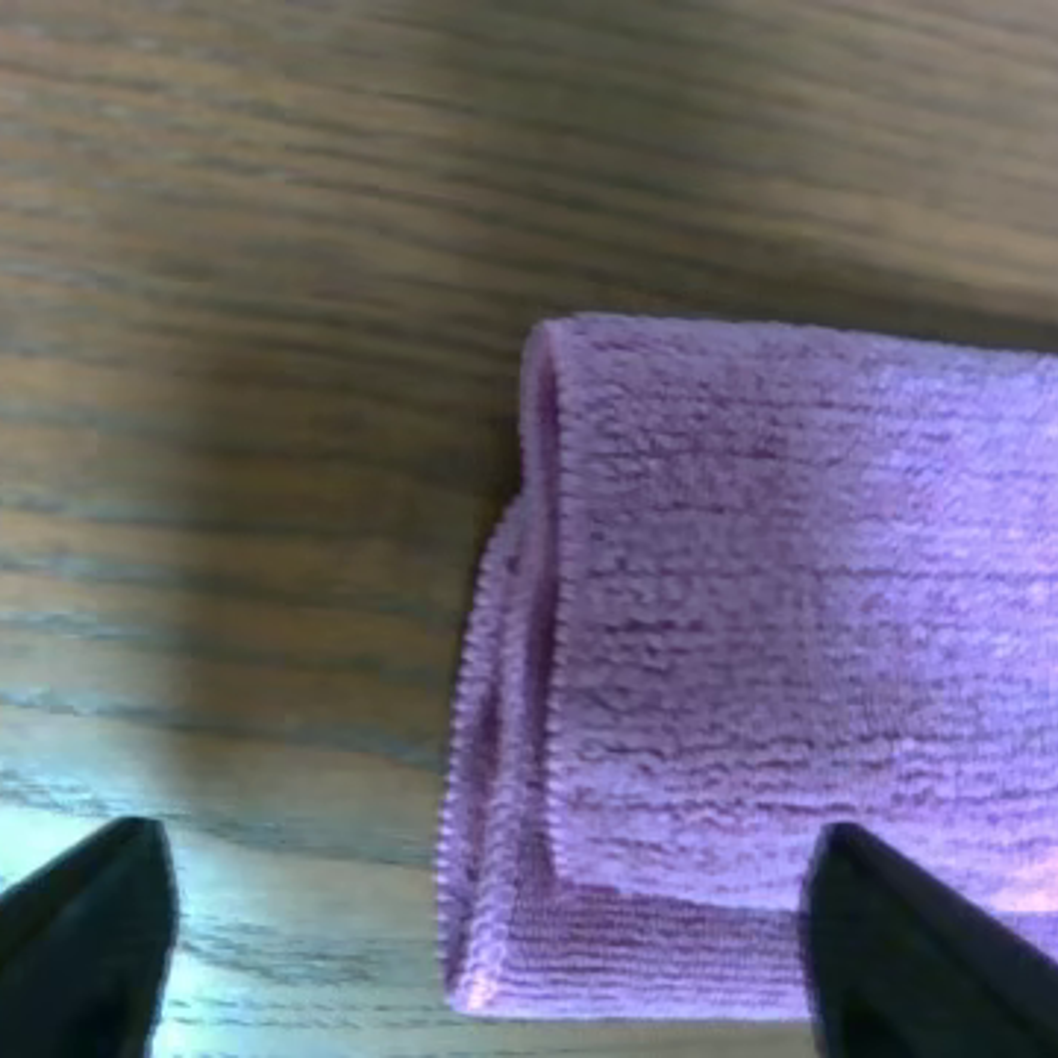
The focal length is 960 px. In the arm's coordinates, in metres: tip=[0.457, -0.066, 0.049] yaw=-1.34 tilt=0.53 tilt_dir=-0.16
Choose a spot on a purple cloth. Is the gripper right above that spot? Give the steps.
Purple cloth: pixel (959, 598)
Where the gripper would land: (396, 752)
Error right in the image ≈ 0.069 m
Error up in the image ≈ 0.026 m
Image right, in the arm's axes = (cos(yaw), sin(yaw)) = (cos(-1.34), sin(-1.34)) = (0.229, -0.973)
Image up, in the arm's axes = (-sin(yaw), cos(yaw)) = (0.973, 0.229)
Move = error right × image right + error up × image up = 0.069 × (0.229, -0.973) + 0.026 × (0.973, 0.229) = (0.041, -0.061) m
New position = tip + move = (0.457, -0.066) + (0.041, -0.061) = (0.498, -0.127) m
Length of the move = √(0.041² + (-0.061)²) = 0.073 m
Lined up (within 0.02 m)? 0.073 ≥ 0.02, so no
